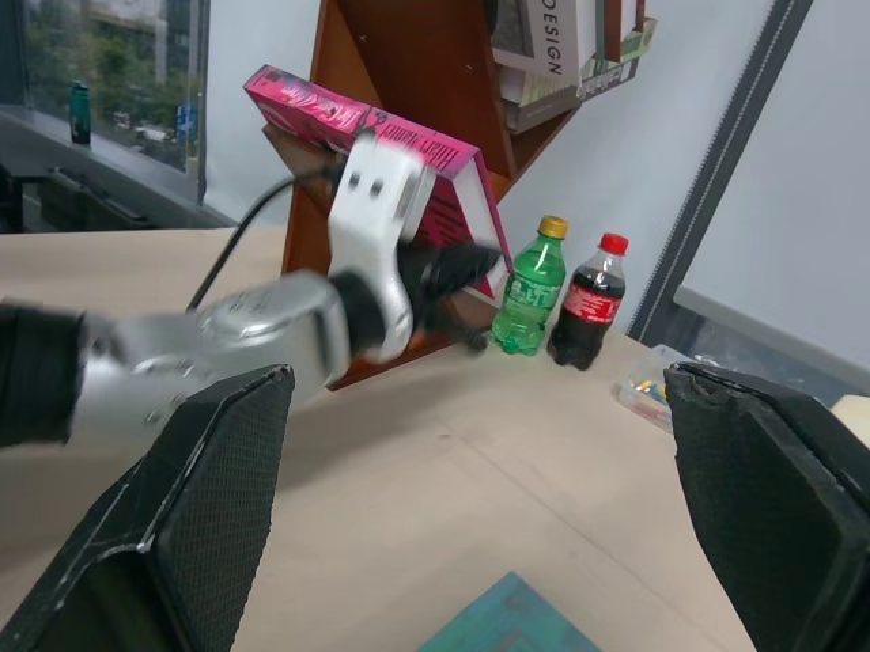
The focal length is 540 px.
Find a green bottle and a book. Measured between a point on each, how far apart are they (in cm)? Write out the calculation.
Green bottle: pixel (536, 281), depth ~ 57.6 cm
Book: pixel (460, 213), depth ~ 38.9 cm
Offset in the image plane ~ 10.0 cm
Depth offset = 57.6 - 38.9 = 18.7 cm
Total distance = sqrt(offset in the image plane**2 + depth offset**2) = sqrt(10.0**2 + 18.7**2) = 21.2 cm
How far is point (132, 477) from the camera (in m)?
0.06
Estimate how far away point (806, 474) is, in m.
0.06
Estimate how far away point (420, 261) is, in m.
0.32
